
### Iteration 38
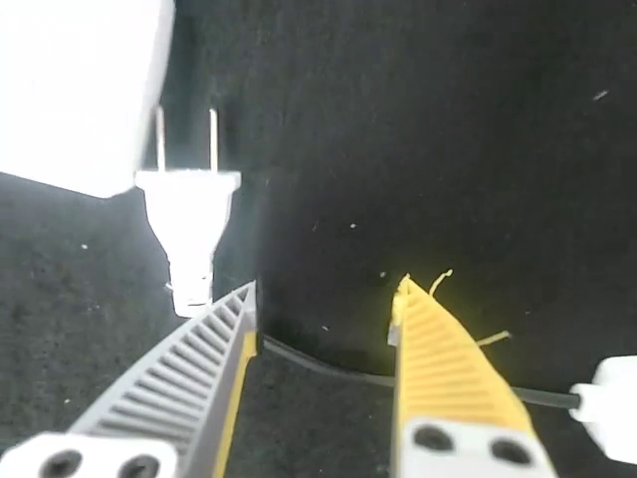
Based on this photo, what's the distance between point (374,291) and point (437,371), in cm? 4.4 cm

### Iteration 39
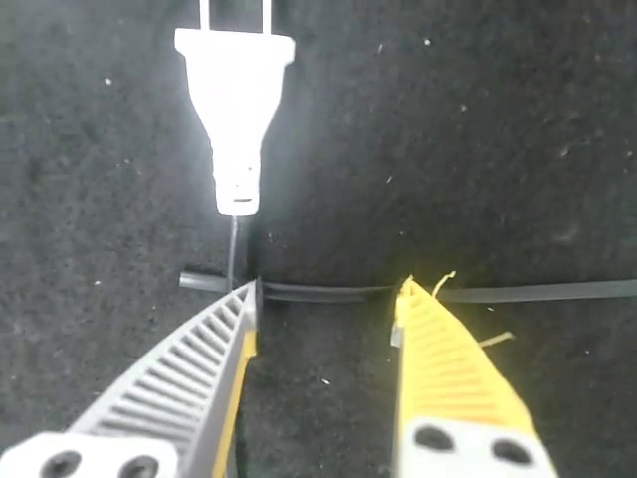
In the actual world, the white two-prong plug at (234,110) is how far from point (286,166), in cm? 2.3 cm
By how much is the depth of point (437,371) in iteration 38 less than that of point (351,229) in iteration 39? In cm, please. 2.6 cm
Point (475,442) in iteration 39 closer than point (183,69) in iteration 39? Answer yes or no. yes

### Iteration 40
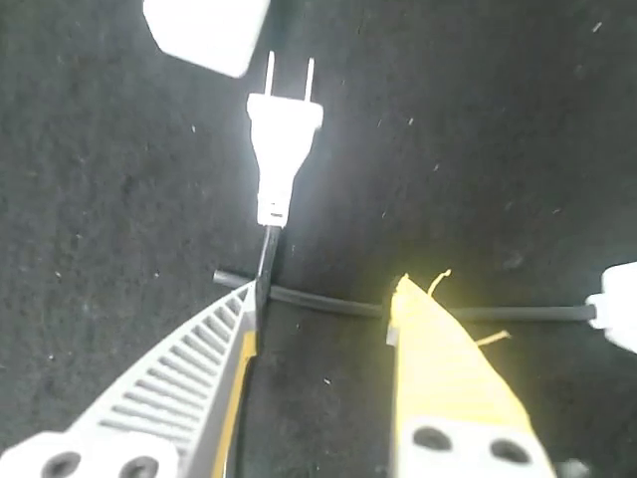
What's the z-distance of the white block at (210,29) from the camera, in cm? 13.6 cm
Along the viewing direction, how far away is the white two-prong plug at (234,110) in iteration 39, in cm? 9.5 cm
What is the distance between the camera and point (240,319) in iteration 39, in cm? 10.4 cm
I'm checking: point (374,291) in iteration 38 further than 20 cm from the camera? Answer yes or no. no
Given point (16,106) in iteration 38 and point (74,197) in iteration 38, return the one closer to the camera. point (16,106) in iteration 38
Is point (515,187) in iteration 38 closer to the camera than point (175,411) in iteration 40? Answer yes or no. no
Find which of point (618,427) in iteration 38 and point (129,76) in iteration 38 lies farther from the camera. point (618,427) in iteration 38
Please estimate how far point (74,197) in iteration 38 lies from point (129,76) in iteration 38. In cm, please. 4.3 cm
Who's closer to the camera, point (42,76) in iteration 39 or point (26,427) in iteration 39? point (42,76) in iteration 39
